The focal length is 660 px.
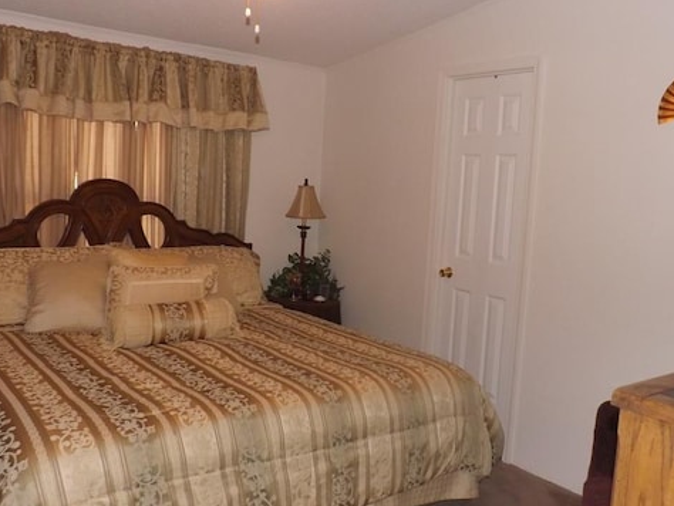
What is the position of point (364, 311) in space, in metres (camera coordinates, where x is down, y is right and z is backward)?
(0.40, 0.19, -4.40)

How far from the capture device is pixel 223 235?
4264 mm

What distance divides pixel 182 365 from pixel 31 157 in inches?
71.7

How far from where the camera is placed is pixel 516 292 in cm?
333

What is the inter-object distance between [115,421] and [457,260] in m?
2.23

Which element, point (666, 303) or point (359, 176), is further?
point (359, 176)

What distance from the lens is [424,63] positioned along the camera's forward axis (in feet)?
12.7

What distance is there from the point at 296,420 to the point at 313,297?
2240mm

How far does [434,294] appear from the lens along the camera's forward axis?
384 centimetres

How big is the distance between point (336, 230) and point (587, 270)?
2.06 m

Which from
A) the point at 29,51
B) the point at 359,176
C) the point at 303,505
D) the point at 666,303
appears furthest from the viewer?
the point at 359,176

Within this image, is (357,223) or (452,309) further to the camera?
(357,223)

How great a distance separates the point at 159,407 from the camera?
211cm

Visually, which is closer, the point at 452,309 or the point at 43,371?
the point at 43,371

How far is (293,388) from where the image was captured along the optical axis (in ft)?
7.70

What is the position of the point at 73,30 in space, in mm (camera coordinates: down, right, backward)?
(-1242, -1470, -3760)

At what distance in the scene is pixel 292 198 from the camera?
4.73 metres

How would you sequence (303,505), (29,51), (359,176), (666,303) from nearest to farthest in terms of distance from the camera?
(303,505), (666,303), (29,51), (359,176)

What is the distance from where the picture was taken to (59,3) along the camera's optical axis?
342 centimetres

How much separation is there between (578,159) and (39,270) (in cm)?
260

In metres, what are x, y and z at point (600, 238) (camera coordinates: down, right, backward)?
(-0.07, 1.19, -2.91)

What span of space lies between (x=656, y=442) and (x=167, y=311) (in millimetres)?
2263

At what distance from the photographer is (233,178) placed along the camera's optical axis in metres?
4.36
